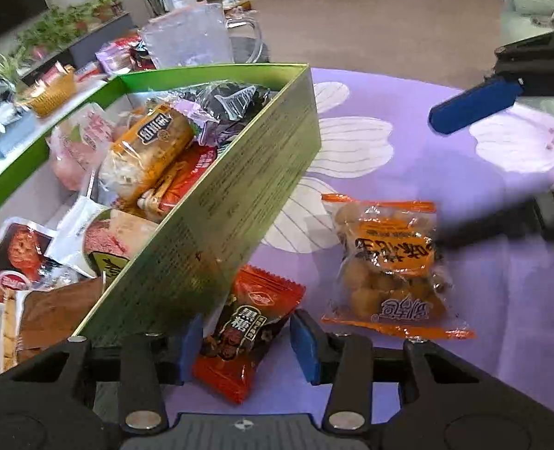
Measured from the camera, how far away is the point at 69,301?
0.148 meters

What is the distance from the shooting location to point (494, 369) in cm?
12.8

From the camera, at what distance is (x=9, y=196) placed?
0.743 ft

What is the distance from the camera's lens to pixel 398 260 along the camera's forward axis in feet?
0.496

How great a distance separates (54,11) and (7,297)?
278.3cm

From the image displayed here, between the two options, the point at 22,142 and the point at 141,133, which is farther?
the point at 22,142

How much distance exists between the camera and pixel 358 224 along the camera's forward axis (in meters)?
0.167

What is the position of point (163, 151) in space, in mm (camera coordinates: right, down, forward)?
(-74, -49, 216)

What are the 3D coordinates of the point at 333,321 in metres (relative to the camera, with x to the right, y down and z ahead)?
(0.028, 0.046, 0.160)

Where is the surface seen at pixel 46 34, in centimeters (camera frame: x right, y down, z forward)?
(-160.4, -140.3, 180.4)

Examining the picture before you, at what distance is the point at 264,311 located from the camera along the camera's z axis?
0.161 metres

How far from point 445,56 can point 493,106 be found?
6.514 feet

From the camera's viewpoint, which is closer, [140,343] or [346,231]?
[140,343]

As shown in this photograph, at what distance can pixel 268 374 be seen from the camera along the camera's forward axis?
148 mm

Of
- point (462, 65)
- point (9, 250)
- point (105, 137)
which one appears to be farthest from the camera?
point (462, 65)

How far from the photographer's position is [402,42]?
188.1 cm

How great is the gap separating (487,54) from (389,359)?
2.335 metres

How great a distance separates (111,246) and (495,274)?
0.711ft

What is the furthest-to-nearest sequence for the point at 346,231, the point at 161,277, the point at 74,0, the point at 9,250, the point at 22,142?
the point at 74,0 → the point at 22,142 → the point at 9,250 → the point at 346,231 → the point at 161,277

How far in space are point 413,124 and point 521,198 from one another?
0.108m

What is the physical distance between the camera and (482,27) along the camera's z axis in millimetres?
2048

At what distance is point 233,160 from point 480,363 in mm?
152

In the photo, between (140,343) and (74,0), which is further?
(74,0)
